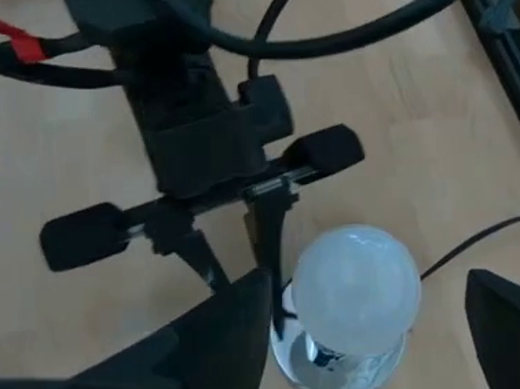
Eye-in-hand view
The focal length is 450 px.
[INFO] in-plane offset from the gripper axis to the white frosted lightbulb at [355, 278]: 3mm right; 45mm down
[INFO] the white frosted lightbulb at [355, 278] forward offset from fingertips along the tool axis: 81mm
